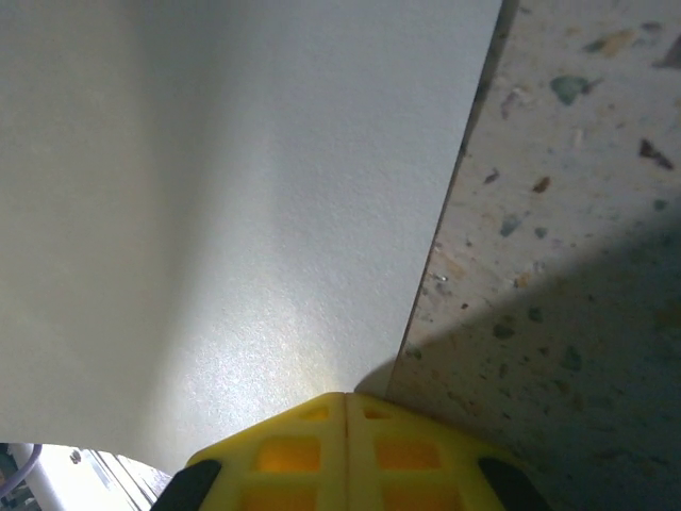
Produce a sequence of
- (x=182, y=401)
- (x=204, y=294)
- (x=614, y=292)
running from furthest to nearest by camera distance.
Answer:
(x=182, y=401) > (x=204, y=294) > (x=614, y=292)

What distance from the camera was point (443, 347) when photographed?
0.072 m

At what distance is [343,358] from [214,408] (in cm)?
6.6

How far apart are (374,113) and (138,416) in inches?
6.06

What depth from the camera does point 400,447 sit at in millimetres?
72

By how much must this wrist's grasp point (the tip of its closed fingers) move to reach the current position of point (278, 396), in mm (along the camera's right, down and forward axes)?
(-18, 2, 17)

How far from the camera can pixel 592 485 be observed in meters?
0.062

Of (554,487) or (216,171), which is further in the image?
(216,171)

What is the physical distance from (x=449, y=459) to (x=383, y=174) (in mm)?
46

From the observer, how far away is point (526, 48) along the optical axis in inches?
1.98

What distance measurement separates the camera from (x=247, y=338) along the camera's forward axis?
0.363 ft

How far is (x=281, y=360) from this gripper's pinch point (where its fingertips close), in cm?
2.2

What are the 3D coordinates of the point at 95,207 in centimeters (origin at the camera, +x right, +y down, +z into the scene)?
(-7.8, -1.7, 13.1)

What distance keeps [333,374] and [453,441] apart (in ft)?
0.106

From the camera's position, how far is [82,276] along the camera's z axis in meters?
0.145

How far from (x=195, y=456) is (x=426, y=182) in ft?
0.185

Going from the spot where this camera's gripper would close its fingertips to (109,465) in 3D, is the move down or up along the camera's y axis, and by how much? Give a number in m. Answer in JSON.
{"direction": "down", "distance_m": 0.101}

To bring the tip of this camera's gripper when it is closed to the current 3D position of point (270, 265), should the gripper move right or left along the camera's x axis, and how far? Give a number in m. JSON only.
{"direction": "left", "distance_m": 0.018}

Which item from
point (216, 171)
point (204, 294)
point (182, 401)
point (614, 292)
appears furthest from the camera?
point (182, 401)

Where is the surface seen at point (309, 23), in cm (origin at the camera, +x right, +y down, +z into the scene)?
(-0.5, -3.9, 6.9)

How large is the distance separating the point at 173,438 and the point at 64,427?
2.40 inches

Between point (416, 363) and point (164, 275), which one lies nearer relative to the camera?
point (416, 363)

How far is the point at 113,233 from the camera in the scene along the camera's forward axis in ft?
0.431

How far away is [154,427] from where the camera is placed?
0.525 feet

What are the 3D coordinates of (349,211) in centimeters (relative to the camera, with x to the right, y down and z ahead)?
(0.1, -0.9, 7.6)

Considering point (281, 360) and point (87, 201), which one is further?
point (87, 201)

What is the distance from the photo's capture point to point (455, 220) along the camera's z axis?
0.063m
